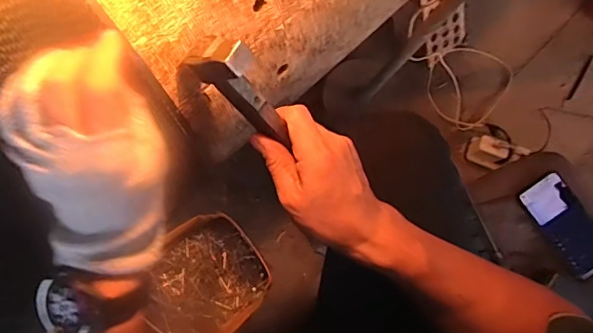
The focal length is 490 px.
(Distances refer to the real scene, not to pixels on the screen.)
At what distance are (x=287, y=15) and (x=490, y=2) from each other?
697 millimetres

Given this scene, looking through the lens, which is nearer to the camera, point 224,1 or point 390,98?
point 224,1

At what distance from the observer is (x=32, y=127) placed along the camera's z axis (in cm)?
27.3

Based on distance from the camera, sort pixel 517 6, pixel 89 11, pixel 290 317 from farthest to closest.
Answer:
pixel 517 6 > pixel 290 317 > pixel 89 11

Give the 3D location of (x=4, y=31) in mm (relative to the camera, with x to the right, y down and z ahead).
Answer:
(-197, -91, 311)

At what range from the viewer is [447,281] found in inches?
16.52

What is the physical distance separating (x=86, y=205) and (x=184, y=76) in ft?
0.487

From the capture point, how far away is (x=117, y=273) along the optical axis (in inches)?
12.66

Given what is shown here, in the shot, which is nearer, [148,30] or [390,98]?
[148,30]

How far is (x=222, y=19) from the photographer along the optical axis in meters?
0.399

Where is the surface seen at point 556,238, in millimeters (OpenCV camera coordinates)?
(385, 106, 771)

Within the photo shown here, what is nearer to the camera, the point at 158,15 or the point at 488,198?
the point at 158,15

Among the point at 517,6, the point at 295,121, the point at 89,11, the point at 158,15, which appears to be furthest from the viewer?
the point at 517,6

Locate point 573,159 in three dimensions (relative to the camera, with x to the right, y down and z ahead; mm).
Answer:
(550, -16, 1024)

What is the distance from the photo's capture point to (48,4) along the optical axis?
1.044 feet

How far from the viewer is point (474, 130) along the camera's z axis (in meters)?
0.985

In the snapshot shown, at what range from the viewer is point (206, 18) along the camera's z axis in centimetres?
39.1

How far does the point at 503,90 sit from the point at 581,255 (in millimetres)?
395

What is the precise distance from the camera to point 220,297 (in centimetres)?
55.6

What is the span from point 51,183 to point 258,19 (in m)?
0.228

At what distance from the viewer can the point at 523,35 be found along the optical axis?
1.019 m

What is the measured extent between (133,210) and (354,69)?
0.748 m

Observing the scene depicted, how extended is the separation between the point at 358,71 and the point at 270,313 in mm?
494
